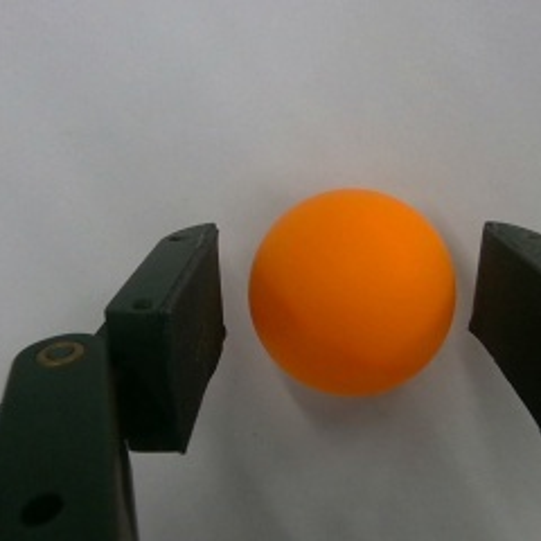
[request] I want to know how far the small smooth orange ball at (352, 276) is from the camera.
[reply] about 82 millimetres
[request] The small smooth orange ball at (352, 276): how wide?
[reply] about 36 millimetres
